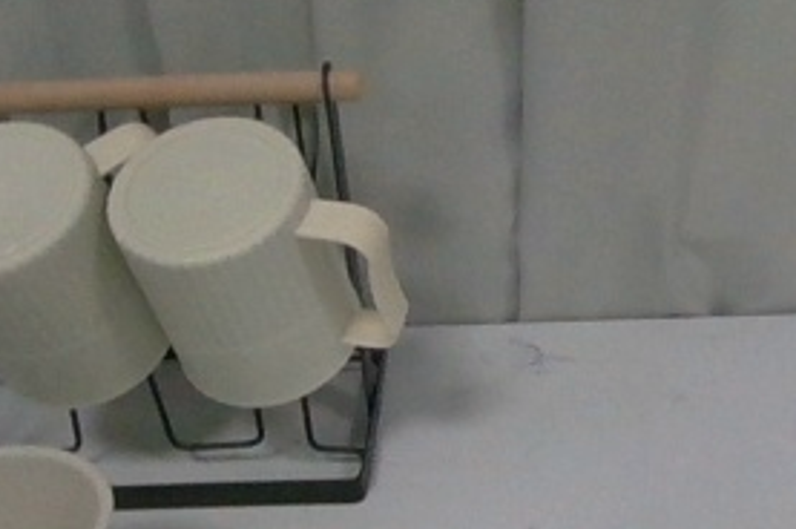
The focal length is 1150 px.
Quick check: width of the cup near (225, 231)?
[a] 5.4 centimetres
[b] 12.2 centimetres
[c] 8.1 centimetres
c
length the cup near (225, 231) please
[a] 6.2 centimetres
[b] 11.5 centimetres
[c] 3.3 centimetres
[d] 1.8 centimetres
b
